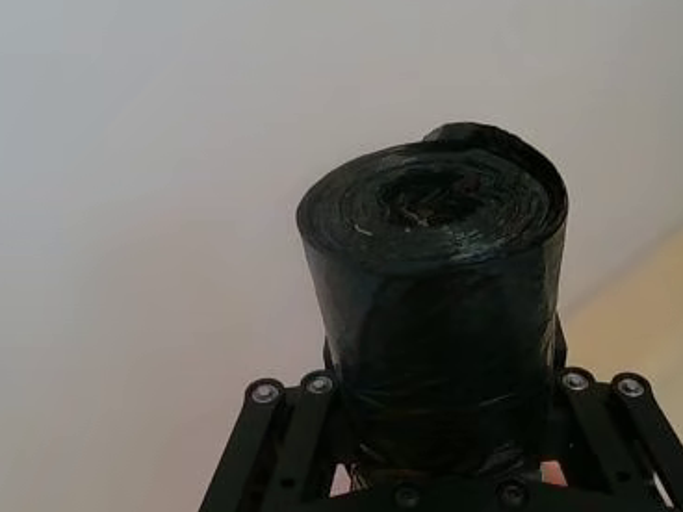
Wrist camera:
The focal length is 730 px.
deeper object, the spot at pixel (357, 396) vs the spot at pixel (657, 364):
The spot at pixel (657, 364)
the spot at pixel (459, 260) ↔ the spot at pixel (613, 188) distance:
0.53 m
estimated depth of the spot at pixel (674, 264):
0.61 m
the spot at pixel (45, 229) depth estimate:
0.38 m
proximity winner the spot at pixel (613, 188) vs the spot at pixel (459, 260):
The spot at pixel (459, 260)
